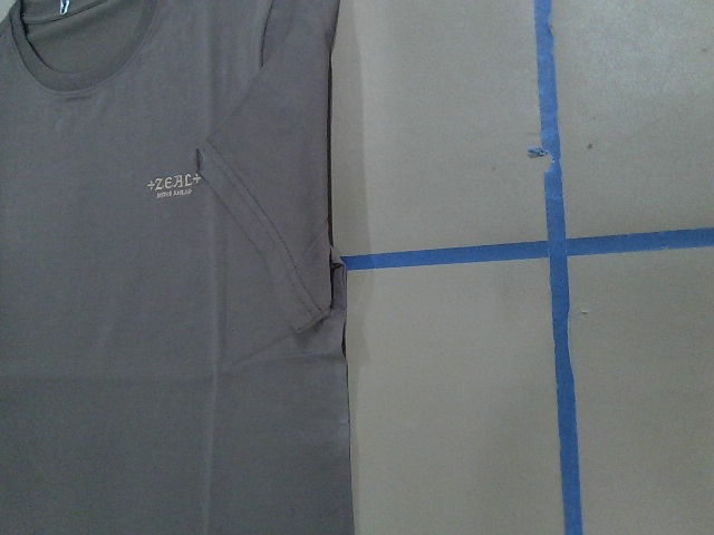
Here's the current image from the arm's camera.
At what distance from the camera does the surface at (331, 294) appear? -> 35.3 cm
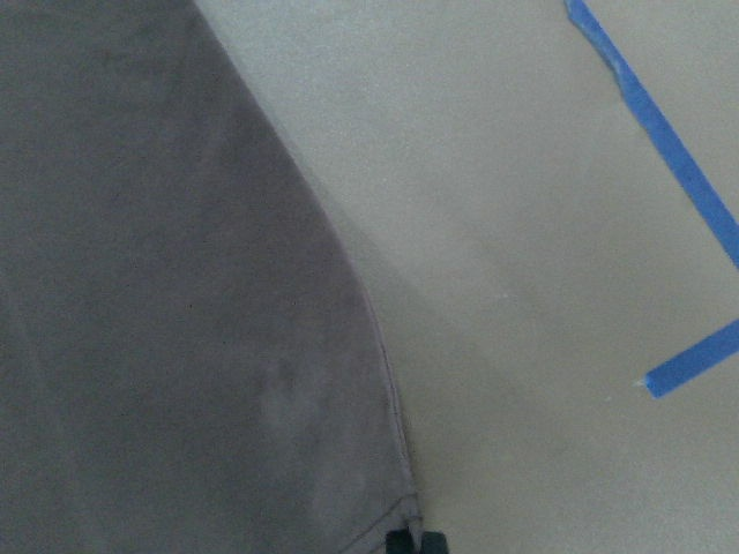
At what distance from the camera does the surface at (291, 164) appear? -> 22.0 cm
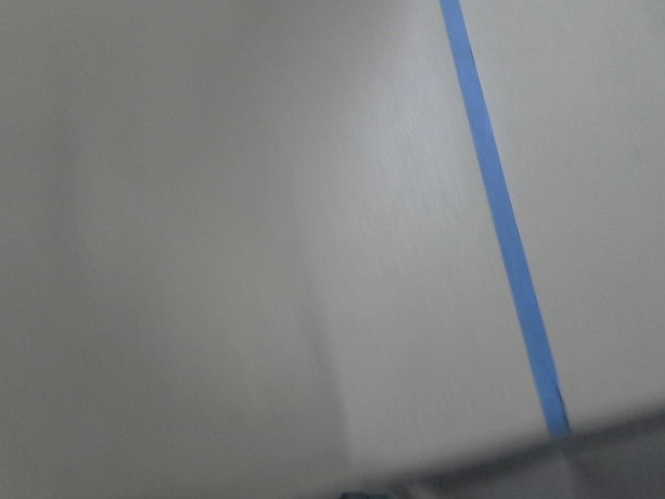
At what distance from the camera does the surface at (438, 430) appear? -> 21.8 cm
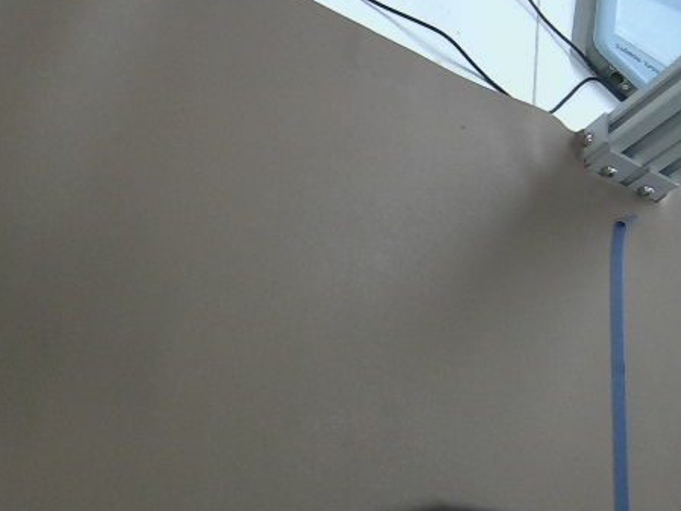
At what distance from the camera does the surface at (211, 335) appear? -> 32.6 cm
